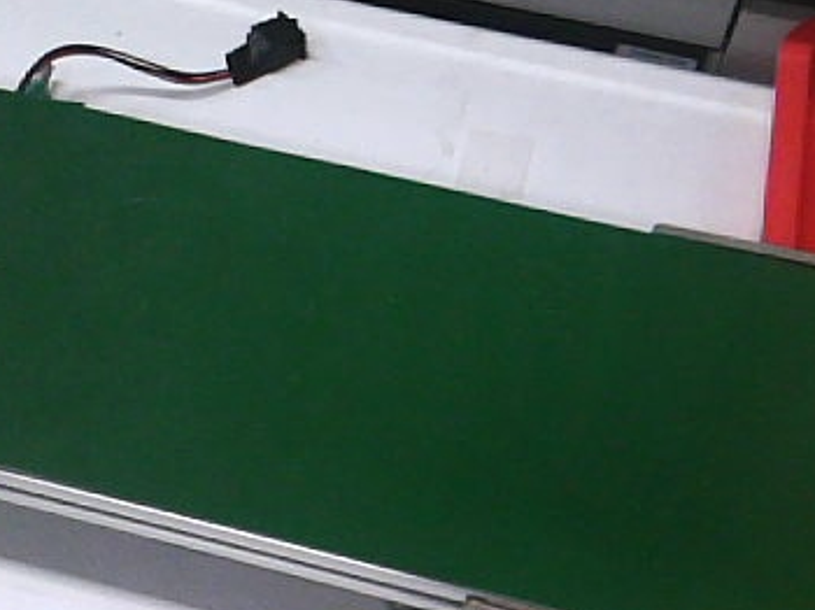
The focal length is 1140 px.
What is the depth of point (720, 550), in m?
0.335
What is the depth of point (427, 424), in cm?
35.5
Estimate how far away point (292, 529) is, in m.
0.334
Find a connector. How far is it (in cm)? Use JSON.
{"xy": [273, 43], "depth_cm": 53.8}
